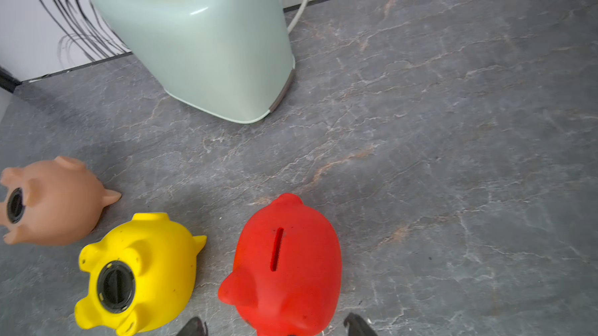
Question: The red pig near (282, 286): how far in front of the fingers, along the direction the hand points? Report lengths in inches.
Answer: 2.3in.

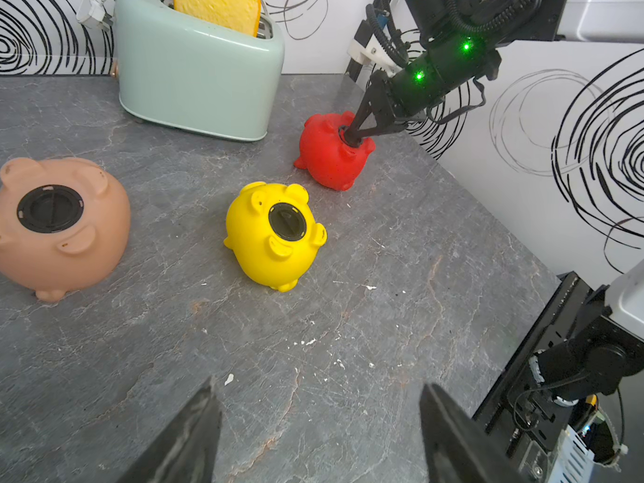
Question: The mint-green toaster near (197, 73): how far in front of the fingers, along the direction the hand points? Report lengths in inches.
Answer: 16.3in.

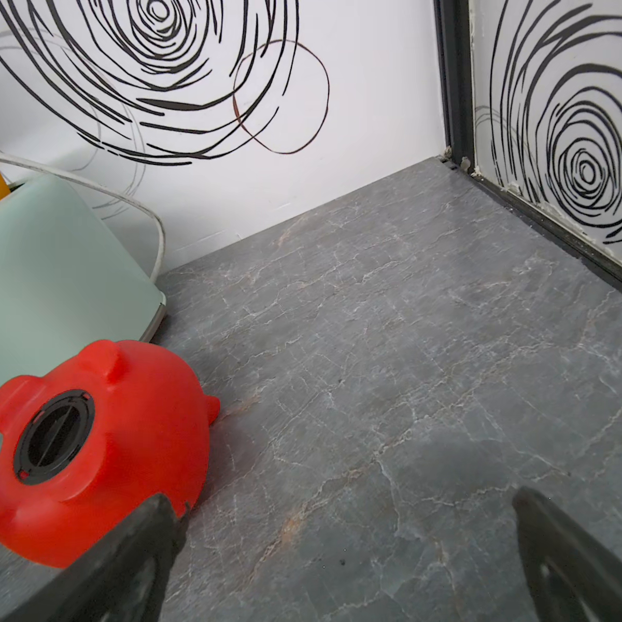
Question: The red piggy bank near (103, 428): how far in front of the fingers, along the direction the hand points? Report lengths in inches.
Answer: 2.5in.

